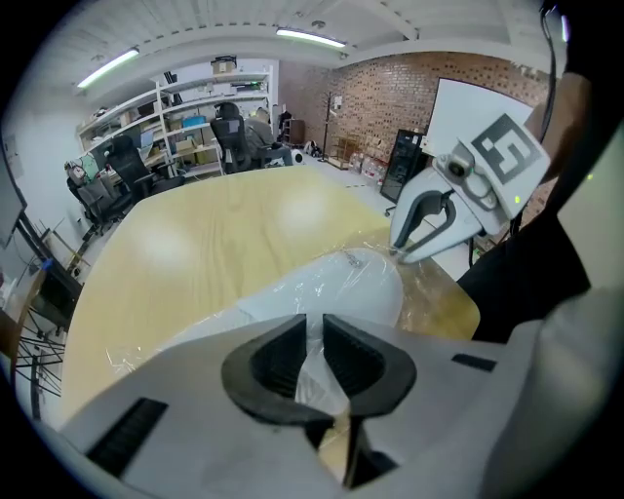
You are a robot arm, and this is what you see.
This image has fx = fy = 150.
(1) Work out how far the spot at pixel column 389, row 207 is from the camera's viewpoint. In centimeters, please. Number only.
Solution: 192.1
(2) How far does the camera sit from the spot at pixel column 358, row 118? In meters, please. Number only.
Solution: 2.446
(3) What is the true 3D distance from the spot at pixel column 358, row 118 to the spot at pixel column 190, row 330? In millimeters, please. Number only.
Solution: 3772
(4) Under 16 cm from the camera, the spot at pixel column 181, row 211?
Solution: no
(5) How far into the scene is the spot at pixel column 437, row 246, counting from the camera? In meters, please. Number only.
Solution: 0.127
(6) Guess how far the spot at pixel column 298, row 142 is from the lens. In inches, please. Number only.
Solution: 186.1
